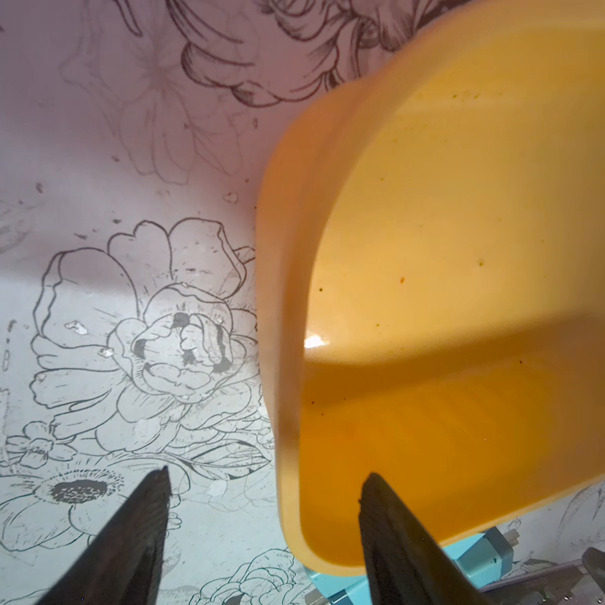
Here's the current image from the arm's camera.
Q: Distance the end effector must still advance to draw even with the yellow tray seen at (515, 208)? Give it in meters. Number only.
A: 0.098
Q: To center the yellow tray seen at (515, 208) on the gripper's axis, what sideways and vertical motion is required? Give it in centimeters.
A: right: 11.5, up: 5.2
